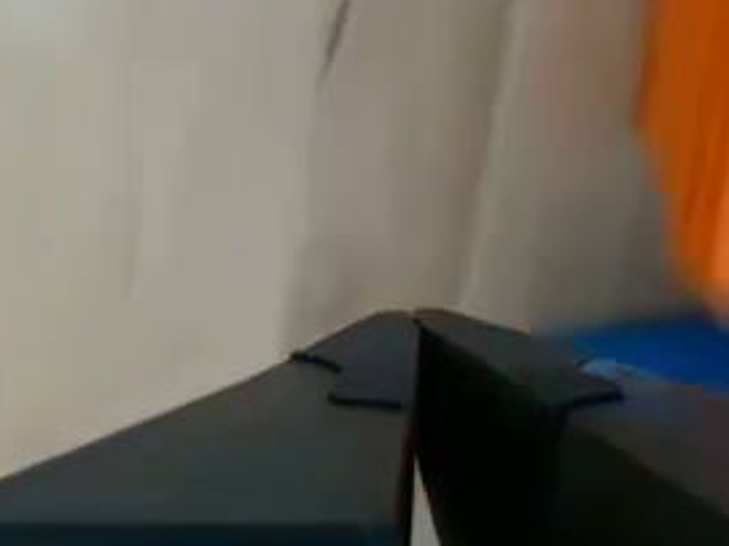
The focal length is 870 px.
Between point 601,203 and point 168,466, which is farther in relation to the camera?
point 601,203

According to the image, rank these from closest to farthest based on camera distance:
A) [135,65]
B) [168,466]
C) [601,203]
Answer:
[168,466], [135,65], [601,203]

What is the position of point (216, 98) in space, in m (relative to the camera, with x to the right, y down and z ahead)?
(-0.040, -0.048, 0.232)

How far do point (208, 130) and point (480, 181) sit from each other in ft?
0.260

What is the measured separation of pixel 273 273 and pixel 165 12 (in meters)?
0.080

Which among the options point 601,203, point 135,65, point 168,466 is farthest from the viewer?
point 601,203

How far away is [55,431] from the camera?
0.265m

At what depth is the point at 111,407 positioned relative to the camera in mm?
265

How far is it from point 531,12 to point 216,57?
0.283ft

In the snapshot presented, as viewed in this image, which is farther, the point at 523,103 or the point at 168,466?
the point at 523,103

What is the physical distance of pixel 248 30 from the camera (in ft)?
0.743

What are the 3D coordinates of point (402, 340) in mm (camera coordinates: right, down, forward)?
(4, 7, 95)

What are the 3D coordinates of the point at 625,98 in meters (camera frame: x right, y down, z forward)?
(0.073, -0.050, 0.246)

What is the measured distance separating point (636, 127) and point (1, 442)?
20.9 centimetres

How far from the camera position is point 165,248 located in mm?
247

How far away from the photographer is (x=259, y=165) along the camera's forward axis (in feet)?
0.793

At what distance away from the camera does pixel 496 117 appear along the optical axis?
0.807ft

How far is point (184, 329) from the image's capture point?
0.258m

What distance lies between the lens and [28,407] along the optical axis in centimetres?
26.1

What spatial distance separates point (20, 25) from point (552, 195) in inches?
6.11

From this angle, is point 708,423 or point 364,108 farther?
point 364,108

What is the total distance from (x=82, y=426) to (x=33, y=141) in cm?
9.0

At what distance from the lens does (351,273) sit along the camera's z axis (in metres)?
0.259
